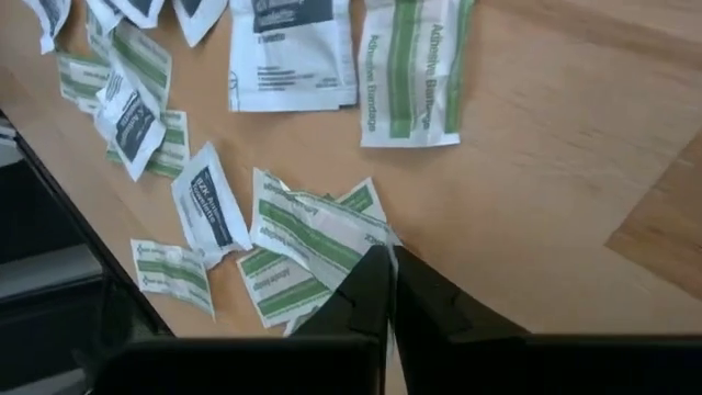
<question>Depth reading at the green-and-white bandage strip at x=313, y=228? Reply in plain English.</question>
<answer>Close to 5.1 in.</answer>
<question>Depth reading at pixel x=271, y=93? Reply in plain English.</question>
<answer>Close to 5.1 in.</answer>
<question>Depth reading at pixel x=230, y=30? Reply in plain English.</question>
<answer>Close to 5.6 in.</answer>
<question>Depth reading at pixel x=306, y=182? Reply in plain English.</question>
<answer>Close to 5.2 in.</answer>
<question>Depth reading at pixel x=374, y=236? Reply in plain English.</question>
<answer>Close to 4.5 in.</answer>
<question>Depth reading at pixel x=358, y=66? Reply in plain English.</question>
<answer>Close to 4.4 in.</answer>
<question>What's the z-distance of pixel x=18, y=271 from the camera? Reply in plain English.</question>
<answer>Close to 85.1 in.</answer>
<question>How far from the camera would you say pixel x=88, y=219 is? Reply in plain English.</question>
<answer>10.6 in from the camera.</answer>
